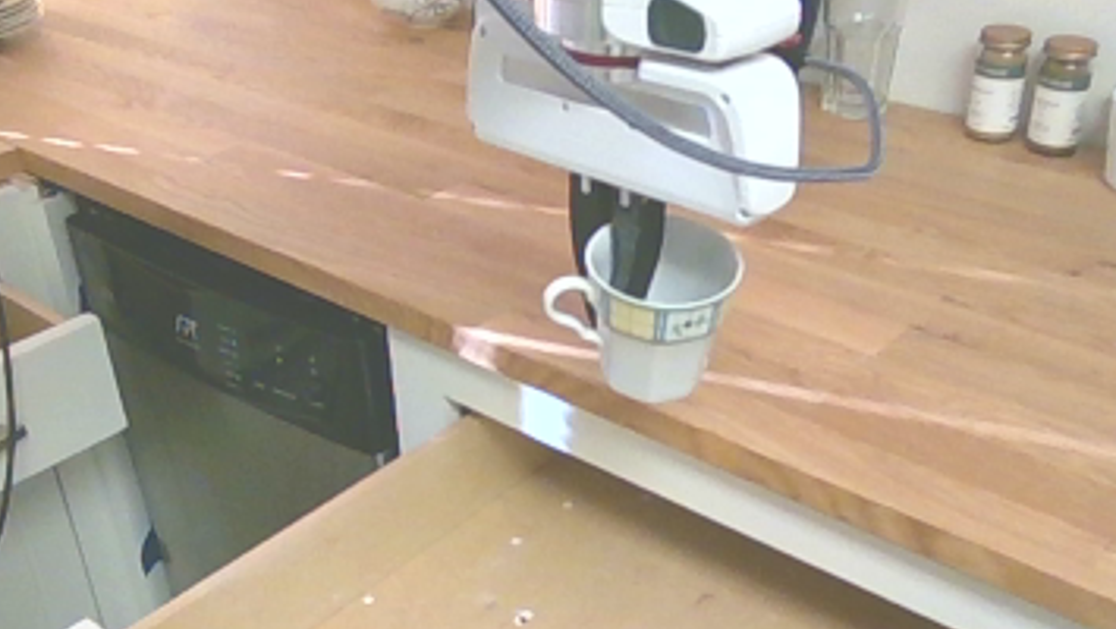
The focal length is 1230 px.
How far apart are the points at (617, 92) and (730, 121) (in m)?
0.075
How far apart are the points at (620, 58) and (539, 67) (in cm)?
6.7
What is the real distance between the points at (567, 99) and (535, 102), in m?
0.023
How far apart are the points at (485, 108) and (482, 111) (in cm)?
0.3
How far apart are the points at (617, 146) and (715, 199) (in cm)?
6.3
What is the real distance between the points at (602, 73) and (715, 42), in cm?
8.8
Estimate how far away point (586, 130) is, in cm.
63.6
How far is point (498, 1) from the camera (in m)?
0.665
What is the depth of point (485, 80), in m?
0.674
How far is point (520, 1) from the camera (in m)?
0.654
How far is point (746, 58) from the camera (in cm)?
56.3
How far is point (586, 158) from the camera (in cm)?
64.4
